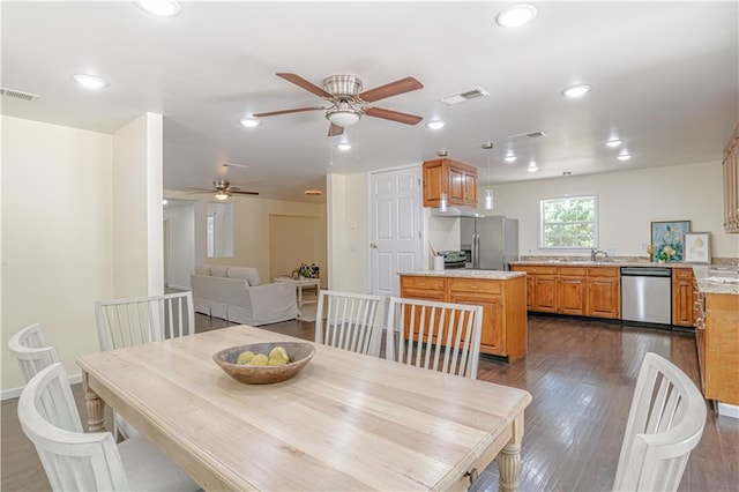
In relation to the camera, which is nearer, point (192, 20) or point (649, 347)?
point (192, 20)

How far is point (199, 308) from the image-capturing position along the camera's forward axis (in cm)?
674

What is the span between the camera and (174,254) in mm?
9672

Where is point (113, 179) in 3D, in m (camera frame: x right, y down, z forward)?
(-2.41, -0.63, 3.62)

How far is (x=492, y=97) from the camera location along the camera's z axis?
2770 millimetres

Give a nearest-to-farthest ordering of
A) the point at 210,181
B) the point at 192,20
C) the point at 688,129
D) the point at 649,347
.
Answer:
the point at 192,20 < the point at 688,129 < the point at 649,347 < the point at 210,181

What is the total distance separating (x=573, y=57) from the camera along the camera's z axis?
2.16 meters

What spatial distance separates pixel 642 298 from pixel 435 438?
5585 millimetres

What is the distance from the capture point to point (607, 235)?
6.18 metres

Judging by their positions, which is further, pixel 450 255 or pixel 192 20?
pixel 450 255

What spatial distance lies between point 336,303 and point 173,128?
2456mm

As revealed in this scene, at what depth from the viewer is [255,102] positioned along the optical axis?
9.16 feet

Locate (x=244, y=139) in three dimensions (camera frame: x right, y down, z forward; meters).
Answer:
(-1.25, -1.06, 3.83)

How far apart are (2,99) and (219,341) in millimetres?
2539

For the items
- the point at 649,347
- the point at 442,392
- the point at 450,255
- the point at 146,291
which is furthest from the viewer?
the point at 450,255

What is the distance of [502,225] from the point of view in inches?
247

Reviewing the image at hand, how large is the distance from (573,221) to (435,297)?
3.63 m

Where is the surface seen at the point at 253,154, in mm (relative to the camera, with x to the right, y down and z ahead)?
(-1362, -1077, 4512)

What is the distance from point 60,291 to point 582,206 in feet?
23.3

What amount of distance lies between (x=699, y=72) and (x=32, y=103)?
4.53 metres

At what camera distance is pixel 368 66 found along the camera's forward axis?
7.36 feet

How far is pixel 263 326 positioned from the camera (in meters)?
5.72

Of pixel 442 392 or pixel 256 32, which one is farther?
pixel 256 32
